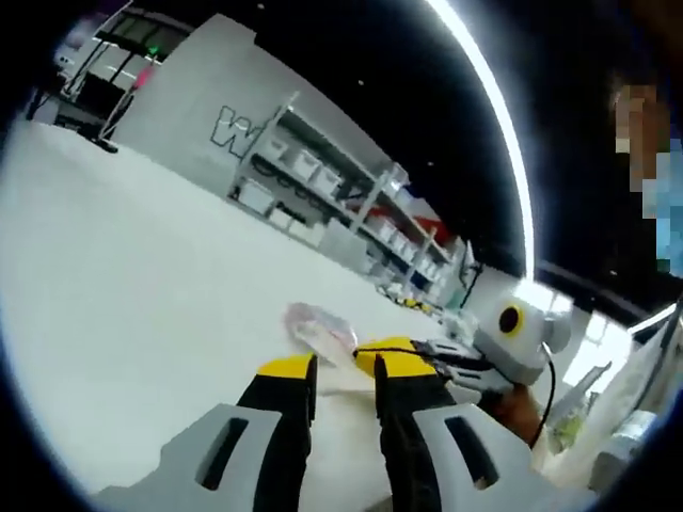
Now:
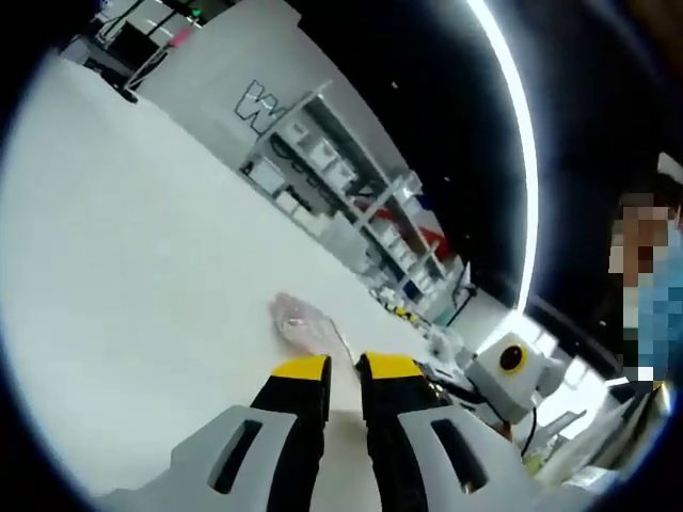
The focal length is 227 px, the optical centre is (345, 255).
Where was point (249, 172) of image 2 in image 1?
[237, 197]
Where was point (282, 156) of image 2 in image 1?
[266, 174]
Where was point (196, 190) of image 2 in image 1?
[192, 224]
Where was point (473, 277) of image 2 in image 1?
[476, 255]
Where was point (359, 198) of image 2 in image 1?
[349, 201]
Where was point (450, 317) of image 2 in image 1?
[462, 298]
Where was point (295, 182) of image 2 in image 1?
[284, 198]
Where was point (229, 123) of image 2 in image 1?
[209, 152]
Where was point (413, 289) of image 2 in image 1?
[421, 279]
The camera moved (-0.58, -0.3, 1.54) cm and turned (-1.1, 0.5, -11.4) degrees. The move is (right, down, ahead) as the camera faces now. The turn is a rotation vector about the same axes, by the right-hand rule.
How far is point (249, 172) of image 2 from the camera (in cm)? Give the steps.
Same point in image 1: (237, 197)
Lens distortion: too large to triangulate
Estimated depth ≈ 222.0 cm
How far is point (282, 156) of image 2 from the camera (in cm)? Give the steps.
Same point in image 1: (266, 174)
Lens distortion: too large to triangulate
Estimated depth ≈ 258.2 cm
